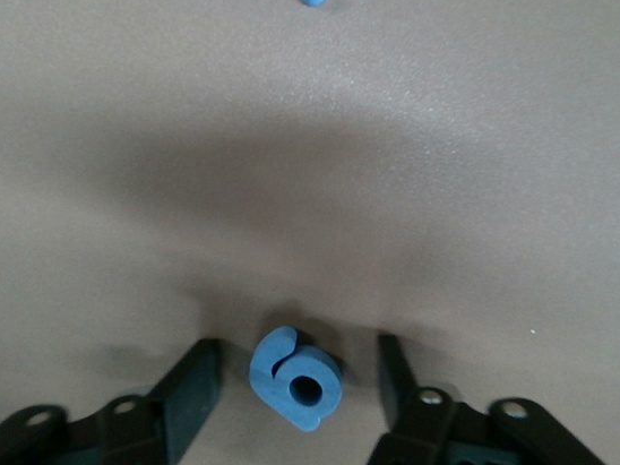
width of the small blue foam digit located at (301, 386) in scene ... 32 millimeters
